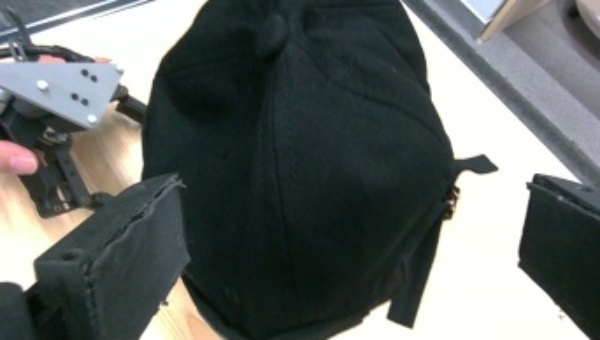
**Question:** Which is further into the scene, the spot at (590, 121) or the spot at (92, 60)?
[A] the spot at (590, 121) [B] the spot at (92, 60)
**Answer:** A

**Question:** How far is the spot at (381, 314) from me, looking through this camera?
[A] 148.4 cm [B] 72.9 cm [C] 302.1 cm [D] 35.8 cm
**Answer:** D

**Question:** How far does the spot at (137, 37) lie from the point of view of this shot?
[A] 45.5 cm [B] 27.6 cm [C] 10.2 cm [D] 16.7 cm
**Answer:** A

**Question:** How far back from the lens is the spot at (158, 39)?
[A] 45.9 cm [B] 31.4 cm
**Answer:** A

**Question:** Work out how far the spot at (474, 160) is from the camera's viewpoint.
[A] 15.6 cm [B] 26.6 cm [C] 9.1 cm [D] 45.5 cm
**Answer:** D

**Question:** What distance is the spot at (37, 97) from the camera at?
[A] 52.4 cm [B] 24.9 cm
**Answer:** B

